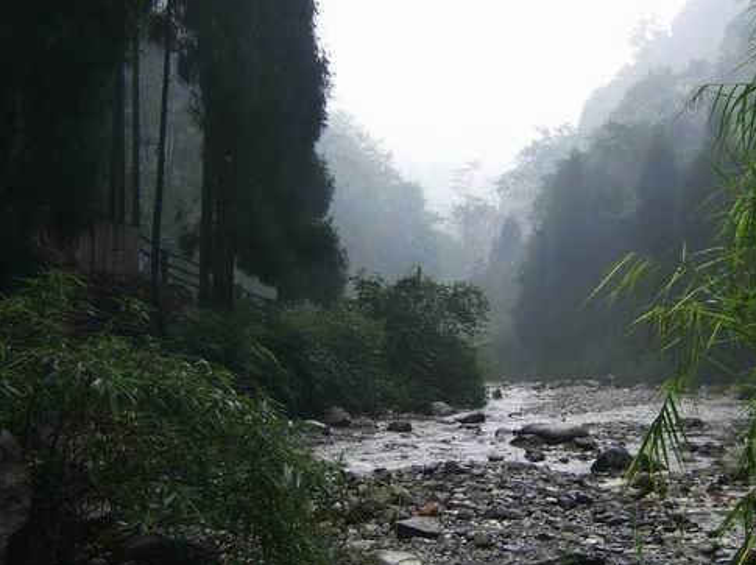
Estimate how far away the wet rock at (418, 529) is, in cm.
512.5
